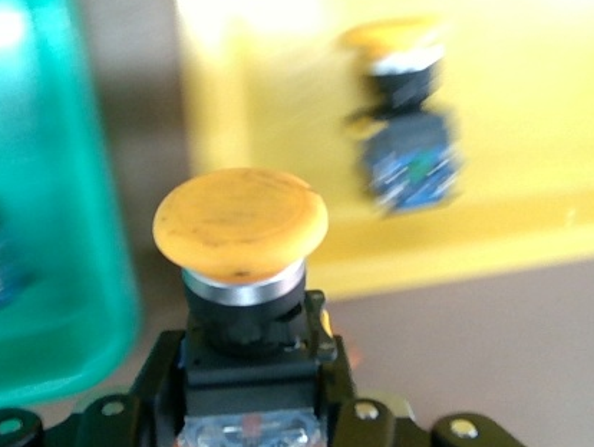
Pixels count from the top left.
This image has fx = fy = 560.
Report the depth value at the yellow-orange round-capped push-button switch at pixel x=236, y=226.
Approx. 12.1 cm.
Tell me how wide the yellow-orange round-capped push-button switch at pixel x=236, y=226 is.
Approx. 3.8 cm.
